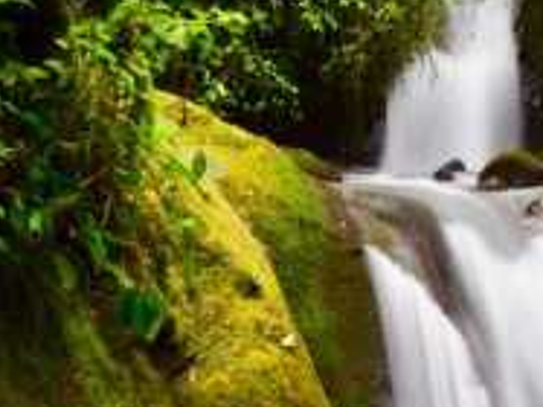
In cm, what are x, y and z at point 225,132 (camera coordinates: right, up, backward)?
(-21, 32, -603)

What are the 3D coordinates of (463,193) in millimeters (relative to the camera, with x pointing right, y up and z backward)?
(1051, 55, -7243)

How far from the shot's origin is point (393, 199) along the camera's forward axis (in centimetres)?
675

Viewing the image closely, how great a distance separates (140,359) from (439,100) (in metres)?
6.17

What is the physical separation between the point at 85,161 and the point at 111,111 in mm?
168

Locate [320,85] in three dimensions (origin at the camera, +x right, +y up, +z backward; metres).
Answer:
(0.35, 0.82, -9.25)

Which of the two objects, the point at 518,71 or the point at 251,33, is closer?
the point at 251,33

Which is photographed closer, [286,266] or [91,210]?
[91,210]

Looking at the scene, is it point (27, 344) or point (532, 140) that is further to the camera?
point (532, 140)

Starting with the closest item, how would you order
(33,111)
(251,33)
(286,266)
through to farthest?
(33,111) → (286,266) → (251,33)

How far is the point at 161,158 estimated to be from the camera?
3.93m

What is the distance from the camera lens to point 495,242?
6.47 metres

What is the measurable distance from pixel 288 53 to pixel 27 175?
4933mm

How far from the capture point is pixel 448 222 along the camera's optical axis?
21.5 ft

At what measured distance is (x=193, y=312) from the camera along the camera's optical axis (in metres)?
4.49

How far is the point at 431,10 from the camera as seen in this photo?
8.99 m

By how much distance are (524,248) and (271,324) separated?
2.18 m

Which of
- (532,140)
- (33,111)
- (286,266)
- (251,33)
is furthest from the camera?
(532,140)

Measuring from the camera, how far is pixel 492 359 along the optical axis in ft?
19.0

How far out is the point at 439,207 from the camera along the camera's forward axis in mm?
6739

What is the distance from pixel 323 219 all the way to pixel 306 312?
52 centimetres

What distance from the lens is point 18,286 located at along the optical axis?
3.97 meters

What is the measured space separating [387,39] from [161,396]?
502 centimetres
